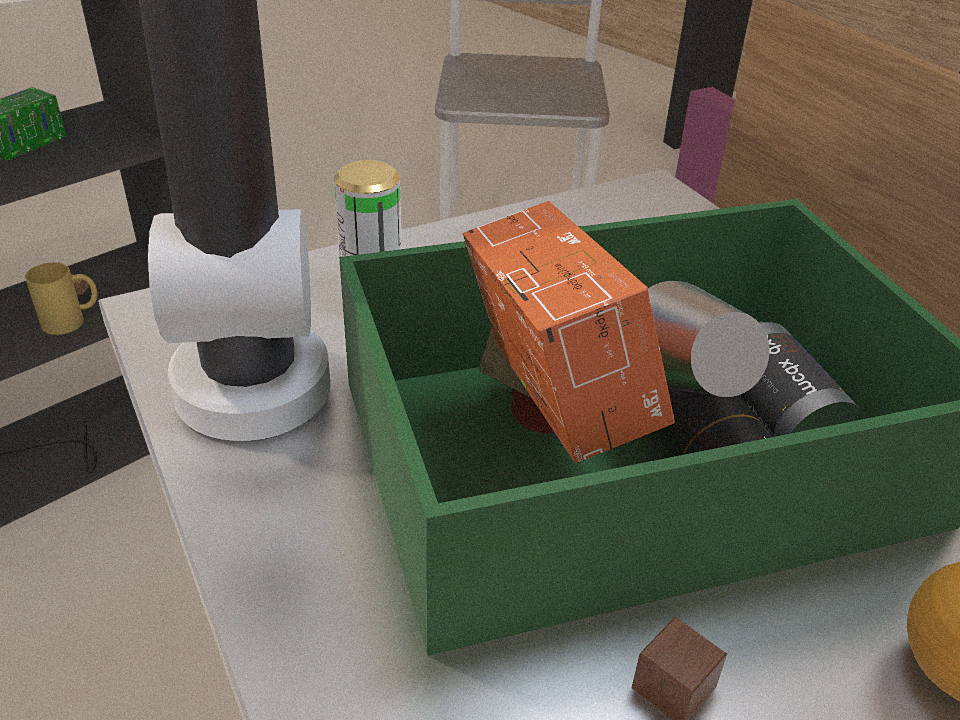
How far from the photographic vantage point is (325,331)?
79.3 centimetres

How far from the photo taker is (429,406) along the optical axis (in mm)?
715

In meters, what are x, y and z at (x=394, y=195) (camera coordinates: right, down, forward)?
(-0.069, -0.132, 0.736)

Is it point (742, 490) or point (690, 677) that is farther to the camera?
point (742, 490)

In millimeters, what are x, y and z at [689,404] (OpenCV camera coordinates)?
(146, 31, 637)

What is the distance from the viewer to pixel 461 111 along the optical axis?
2.270 meters

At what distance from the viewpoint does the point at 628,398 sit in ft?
1.666

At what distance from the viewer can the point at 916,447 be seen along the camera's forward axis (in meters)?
0.560

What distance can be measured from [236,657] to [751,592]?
1.057ft

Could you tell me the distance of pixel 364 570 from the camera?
23.28 inches

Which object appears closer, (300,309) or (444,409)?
(300,309)

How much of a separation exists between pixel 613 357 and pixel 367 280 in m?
0.244

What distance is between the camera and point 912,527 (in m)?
0.617

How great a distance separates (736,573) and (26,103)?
58.53 inches

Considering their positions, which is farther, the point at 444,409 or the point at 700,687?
the point at 444,409

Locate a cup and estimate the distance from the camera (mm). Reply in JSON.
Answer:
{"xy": [706, 341], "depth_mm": 554}

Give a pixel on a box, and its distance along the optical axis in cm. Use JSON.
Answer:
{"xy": [572, 329], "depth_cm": 47.8}

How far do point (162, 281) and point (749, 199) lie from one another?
732mm

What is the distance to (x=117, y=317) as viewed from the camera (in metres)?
0.799
